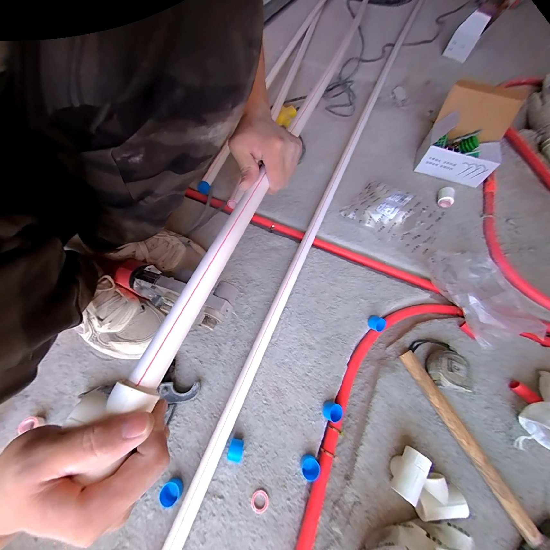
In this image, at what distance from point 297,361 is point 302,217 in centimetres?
34.4

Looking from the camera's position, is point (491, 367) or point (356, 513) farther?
point (491, 367)

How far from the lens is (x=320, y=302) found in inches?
19.94

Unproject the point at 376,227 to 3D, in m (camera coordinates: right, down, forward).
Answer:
(0.235, -0.109, 0.552)

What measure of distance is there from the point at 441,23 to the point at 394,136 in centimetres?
69.9

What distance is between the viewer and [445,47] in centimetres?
91.7

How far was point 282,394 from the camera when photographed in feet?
1.386

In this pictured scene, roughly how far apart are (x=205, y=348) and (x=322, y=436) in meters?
0.253

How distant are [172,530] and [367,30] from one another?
1669 mm

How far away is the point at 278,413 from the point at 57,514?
31.5cm

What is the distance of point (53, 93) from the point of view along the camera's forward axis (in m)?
0.184

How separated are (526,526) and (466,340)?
10.70 inches

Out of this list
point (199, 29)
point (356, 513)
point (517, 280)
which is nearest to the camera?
point (199, 29)

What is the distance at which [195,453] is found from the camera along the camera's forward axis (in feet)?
1.247

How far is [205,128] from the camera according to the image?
0.717 ft

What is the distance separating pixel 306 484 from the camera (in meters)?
0.370

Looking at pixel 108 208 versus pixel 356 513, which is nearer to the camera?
pixel 108 208

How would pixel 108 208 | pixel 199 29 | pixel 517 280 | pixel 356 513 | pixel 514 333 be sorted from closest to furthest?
pixel 199 29
pixel 108 208
pixel 356 513
pixel 514 333
pixel 517 280

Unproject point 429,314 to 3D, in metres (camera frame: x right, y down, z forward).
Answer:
(0.339, 0.087, 0.525)

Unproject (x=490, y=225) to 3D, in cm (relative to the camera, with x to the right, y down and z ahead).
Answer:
(54.3, -12.6, 60.1)

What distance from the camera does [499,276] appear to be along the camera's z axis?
524 millimetres

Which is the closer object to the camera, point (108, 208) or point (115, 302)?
point (108, 208)

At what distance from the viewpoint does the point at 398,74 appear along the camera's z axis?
90.9 cm
